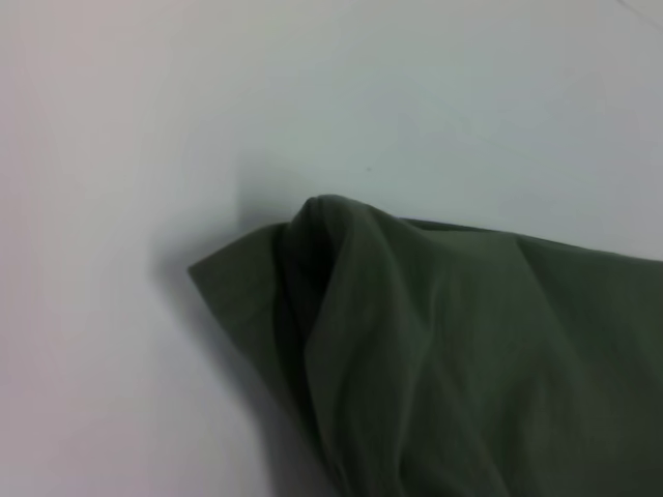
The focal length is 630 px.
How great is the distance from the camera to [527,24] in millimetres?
340

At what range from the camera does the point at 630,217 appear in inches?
13.63

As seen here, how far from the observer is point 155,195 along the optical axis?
188 millimetres

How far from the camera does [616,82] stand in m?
0.38

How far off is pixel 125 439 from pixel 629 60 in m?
0.38

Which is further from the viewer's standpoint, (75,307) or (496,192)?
(496,192)

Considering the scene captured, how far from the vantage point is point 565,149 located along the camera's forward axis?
1.075ft

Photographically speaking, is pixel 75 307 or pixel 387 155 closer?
pixel 75 307

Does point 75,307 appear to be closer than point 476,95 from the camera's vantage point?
Yes

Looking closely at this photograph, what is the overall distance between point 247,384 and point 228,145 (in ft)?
0.26

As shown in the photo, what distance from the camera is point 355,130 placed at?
0.799 ft

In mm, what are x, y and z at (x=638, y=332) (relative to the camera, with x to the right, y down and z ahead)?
(153, 39, 311)

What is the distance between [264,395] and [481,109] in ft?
0.58

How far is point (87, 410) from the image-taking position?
161mm

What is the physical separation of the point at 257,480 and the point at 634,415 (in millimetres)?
192

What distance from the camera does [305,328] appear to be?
0.20 meters

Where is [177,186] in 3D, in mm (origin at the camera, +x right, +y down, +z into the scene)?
(-45, -20, 193)

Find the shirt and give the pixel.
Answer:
[342,269]
